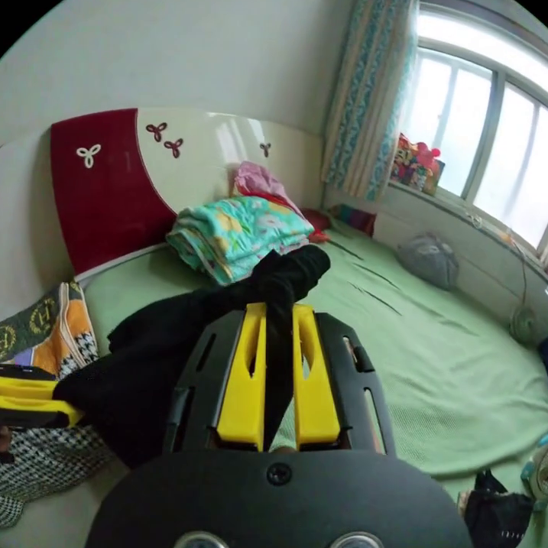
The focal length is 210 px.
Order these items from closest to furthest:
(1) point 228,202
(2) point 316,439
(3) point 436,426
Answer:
(2) point 316,439 → (3) point 436,426 → (1) point 228,202

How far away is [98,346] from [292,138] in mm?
1381

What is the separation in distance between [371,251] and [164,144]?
1196 millimetres

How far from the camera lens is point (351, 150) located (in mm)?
1299

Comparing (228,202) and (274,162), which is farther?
(274,162)

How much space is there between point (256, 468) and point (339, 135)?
5.658 ft

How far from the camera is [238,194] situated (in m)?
0.959

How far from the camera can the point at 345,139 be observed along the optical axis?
1311 millimetres

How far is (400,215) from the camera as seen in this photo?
1291 mm

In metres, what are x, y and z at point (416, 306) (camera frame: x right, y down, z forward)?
(0.642, 0.125, 0.823)

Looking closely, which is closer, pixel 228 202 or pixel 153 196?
pixel 153 196

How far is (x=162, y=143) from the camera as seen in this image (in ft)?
2.243

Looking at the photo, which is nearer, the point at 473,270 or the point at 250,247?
the point at 250,247

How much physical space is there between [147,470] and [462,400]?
0.783 meters

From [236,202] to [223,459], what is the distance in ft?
3.124

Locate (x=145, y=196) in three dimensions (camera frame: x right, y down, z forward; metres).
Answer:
(-0.479, -0.305, 0.715)

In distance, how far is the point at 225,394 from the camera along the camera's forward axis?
0.066m

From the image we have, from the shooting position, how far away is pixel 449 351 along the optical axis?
1.976 feet

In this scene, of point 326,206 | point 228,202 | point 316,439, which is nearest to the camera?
point 316,439

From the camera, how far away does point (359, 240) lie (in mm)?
1339

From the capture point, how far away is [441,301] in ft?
2.987

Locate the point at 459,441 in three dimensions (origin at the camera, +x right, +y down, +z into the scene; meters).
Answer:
(0.492, 0.413, 0.304)

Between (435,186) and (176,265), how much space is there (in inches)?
65.10
